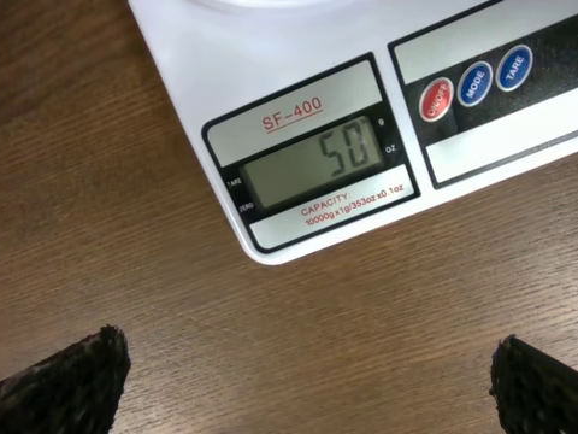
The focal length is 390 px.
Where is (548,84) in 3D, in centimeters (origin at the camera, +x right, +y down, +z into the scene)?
(9.4, -4.8, 13.4)

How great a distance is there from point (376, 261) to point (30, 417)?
0.133m

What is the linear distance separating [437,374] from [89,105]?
7.77 inches

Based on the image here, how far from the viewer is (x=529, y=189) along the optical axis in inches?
6.23

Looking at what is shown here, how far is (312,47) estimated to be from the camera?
0.138 m

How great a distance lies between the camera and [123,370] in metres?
0.098

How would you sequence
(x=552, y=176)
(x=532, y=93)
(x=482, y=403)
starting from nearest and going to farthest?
1. (x=532, y=93)
2. (x=552, y=176)
3. (x=482, y=403)

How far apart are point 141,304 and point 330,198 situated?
0.104 m

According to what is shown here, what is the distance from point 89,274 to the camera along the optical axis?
189 mm

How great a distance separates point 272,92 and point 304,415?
149 millimetres

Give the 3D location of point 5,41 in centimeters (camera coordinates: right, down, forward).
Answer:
(-12.1, -7.5, 17.5)

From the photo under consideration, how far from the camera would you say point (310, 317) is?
0.589ft

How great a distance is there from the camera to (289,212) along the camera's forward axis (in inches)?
6.12

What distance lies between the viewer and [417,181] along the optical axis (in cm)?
14.8

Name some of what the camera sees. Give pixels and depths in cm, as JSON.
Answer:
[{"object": "scale", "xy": [292, 48], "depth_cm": 13.9}]

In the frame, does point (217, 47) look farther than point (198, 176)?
No

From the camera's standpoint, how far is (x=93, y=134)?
0.580 feet

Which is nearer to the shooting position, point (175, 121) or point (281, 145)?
point (281, 145)
